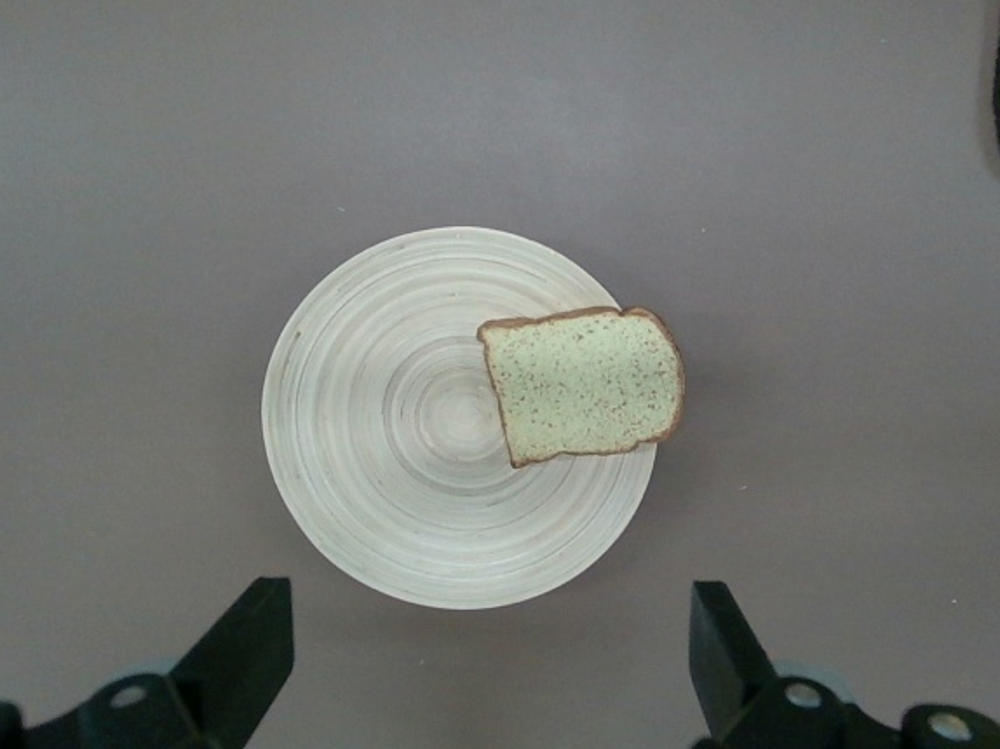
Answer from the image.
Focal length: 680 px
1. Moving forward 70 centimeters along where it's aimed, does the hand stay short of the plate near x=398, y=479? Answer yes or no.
No.
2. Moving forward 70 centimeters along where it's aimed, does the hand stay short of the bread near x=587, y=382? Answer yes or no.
No.
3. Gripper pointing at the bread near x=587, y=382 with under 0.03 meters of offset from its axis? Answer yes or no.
No.
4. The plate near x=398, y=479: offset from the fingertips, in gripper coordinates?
Left by 10.2 centimeters; down by 8.5 centimeters; forward by 37.4 centimeters.
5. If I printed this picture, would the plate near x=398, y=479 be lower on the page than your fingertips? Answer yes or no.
No.
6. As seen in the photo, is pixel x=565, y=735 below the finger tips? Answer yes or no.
Yes.
